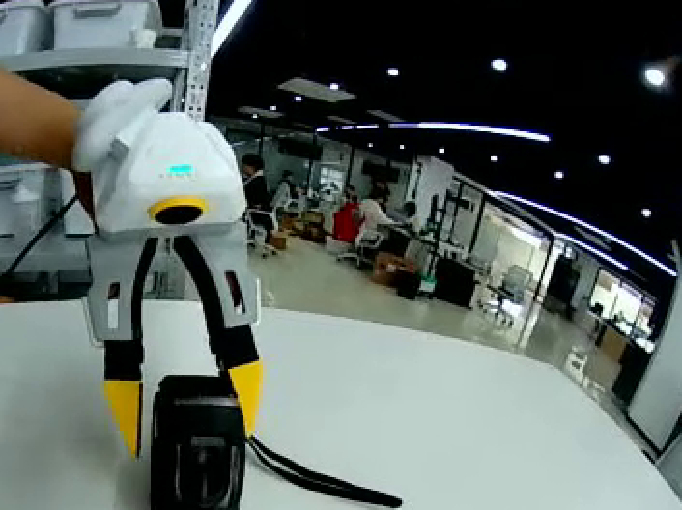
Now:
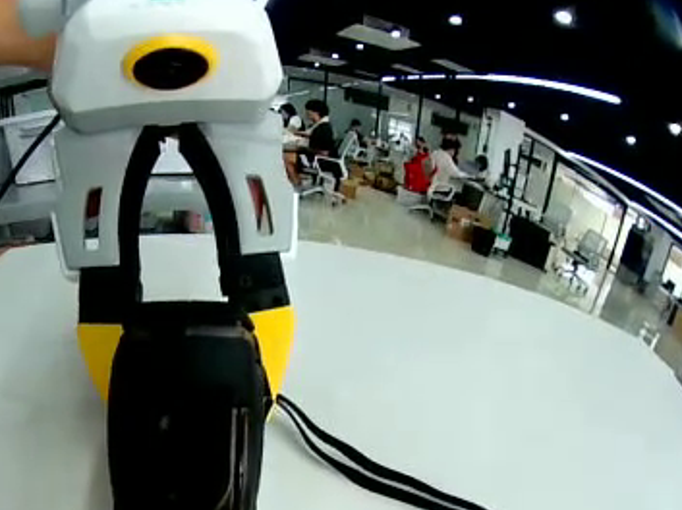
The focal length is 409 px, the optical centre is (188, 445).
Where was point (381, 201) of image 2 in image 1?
[310, 251]
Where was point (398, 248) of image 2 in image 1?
[326, 297]
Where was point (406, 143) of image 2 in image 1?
[336, 193]
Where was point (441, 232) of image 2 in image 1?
[368, 278]
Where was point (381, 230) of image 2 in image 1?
[310, 279]
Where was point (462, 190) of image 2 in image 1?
[389, 237]
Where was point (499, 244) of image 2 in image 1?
[425, 286]
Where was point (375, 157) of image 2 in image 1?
[306, 208]
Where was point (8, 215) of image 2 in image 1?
out of view
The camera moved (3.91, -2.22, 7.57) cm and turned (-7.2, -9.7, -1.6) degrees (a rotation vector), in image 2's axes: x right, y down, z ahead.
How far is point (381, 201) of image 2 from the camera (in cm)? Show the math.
Match in image 1: (310, 251)
Lens distortion: too large to triangulate
Depth ~ 396.4 cm
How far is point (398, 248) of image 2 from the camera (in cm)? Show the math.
Match in image 1: (326, 297)
Lens distortion: too large to triangulate
Depth ~ 273.0 cm
